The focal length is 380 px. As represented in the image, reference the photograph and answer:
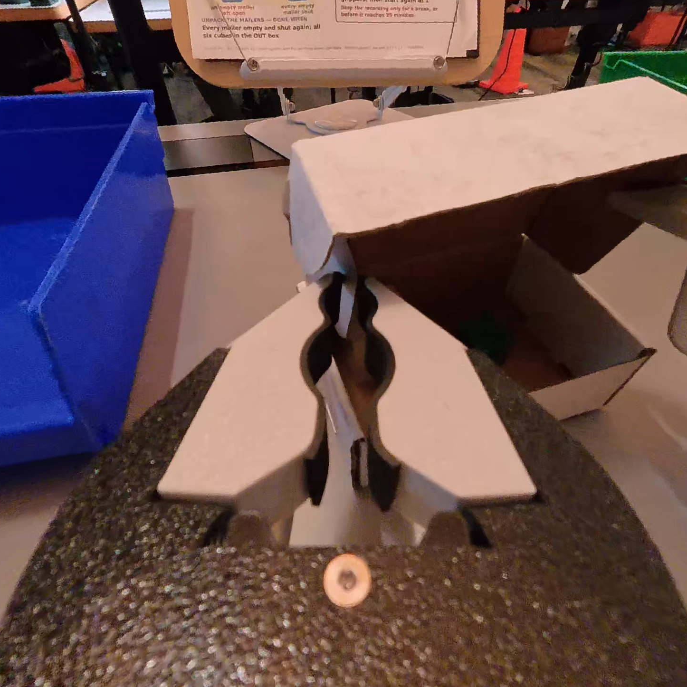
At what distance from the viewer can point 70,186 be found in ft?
1.16

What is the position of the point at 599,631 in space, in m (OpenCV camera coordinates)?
(0.031, 0.034, 0.048)

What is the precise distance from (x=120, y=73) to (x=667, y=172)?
8.320 feet

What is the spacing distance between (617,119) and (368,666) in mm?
168

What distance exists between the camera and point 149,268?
0.29 m

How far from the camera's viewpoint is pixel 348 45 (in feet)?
1.22

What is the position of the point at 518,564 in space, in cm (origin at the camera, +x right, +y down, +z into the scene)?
(2.4, 3.0, 5.4)

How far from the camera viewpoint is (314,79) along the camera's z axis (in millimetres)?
386

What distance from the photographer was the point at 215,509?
0.07 m

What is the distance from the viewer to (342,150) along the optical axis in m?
0.12

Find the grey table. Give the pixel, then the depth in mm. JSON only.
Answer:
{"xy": [221, 256], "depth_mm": 330}

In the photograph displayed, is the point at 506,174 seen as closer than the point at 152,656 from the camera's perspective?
No

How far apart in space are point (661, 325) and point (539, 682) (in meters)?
0.31

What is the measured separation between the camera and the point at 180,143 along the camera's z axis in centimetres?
49.9

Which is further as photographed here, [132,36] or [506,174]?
[132,36]

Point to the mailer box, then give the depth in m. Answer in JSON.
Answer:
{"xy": [576, 361], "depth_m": 0.227}

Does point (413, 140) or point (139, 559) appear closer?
point (139, 559)

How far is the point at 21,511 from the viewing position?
0.636 ft

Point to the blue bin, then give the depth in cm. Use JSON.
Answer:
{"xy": [42, 297], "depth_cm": 14.3}

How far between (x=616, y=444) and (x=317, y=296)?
0.644 ft
